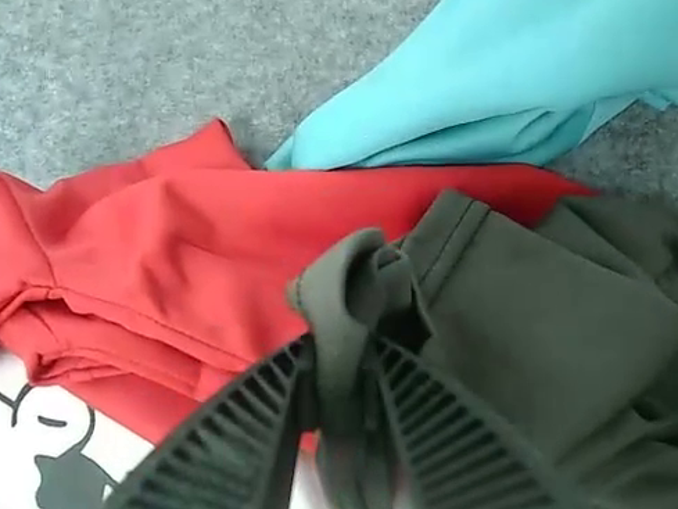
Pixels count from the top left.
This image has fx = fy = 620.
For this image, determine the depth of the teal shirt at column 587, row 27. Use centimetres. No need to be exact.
21 centimetres.
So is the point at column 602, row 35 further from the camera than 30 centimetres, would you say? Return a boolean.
false
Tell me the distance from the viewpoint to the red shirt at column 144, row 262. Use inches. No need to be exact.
It's about 8 inches away.
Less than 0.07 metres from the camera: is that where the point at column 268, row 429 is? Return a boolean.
false
